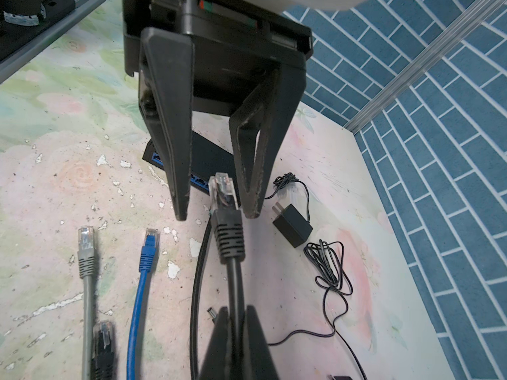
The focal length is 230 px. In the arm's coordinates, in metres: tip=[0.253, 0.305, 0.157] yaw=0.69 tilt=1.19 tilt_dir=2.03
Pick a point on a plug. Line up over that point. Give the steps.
Plug: pixel (222, 190)
Spot straight below the gripper: (147, 349)
Gap right in the picture ≈ -0.013 m (measured parallel to the ground, though from here the point appears right of the landing spot)
Gap up in the picture ≈ 0.049 m
Picture right, in the arm's axes = (cos(yaw), sin(yaw)) = (cos(0.69), sin(0.69)) = (0.771, 0.637)
Picture up, in the arm's axes = (-sin(yaw), cos(yaw)) = (-0.637, 0.771)
Move = gap right × picture right + gap up × picture up = -0.013 × (0.771, 0.637) + 0.049 × (-0.637, 0.771) = (-0.041, 0.029) m
Target = tip + move = (0.253, 0.305) + (-0.041, 0.029) = (0.212, 0.334) m
Length of the move = √((-0.041)² + 0.029²) = 0.050 m
Lined up to begin with (within 0.02 m)? 0.050 ≥ 0.02, so no
